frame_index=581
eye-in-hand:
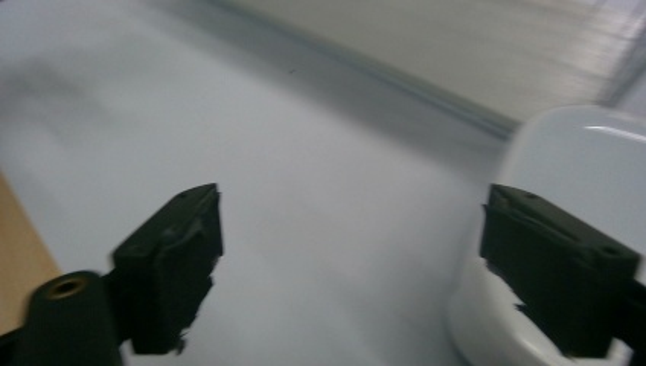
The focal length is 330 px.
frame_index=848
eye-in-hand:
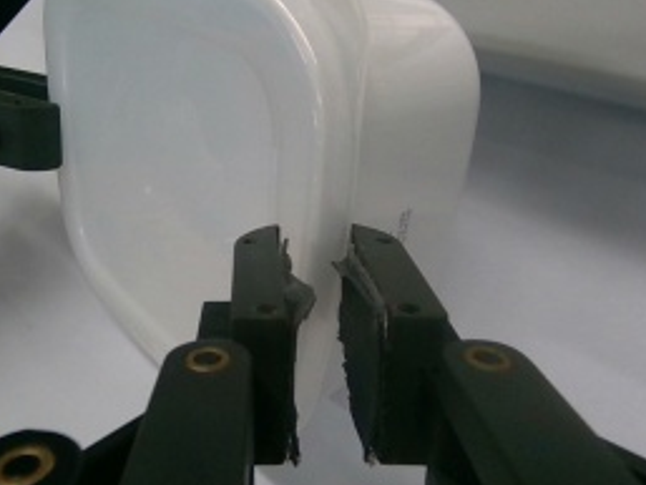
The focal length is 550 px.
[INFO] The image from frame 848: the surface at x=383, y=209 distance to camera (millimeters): 125
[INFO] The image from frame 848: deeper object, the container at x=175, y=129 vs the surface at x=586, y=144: surface at x=586, y=144
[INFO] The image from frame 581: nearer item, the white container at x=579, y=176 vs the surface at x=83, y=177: white container at x=579, y=176
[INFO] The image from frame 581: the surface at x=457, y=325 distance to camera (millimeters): 153
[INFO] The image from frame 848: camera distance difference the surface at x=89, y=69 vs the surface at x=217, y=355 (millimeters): 95
